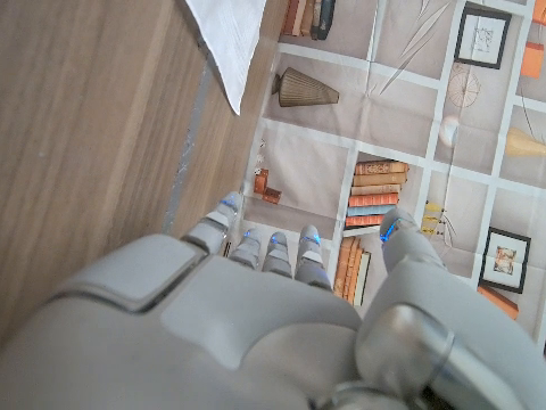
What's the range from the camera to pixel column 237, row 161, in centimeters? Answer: 41.4
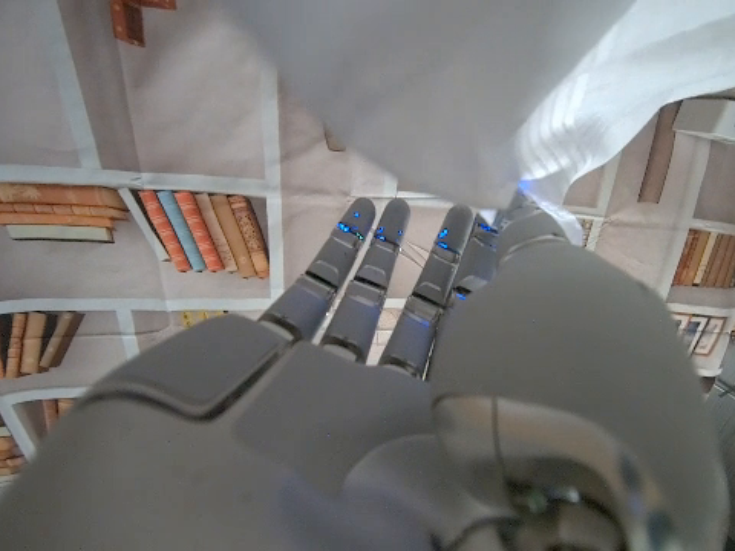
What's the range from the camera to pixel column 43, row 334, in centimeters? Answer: 48.5
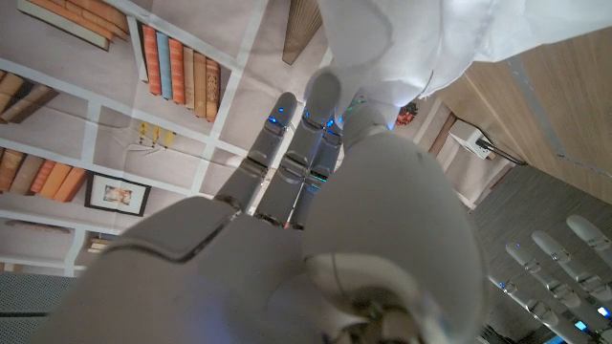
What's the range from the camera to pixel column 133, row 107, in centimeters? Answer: 39.0
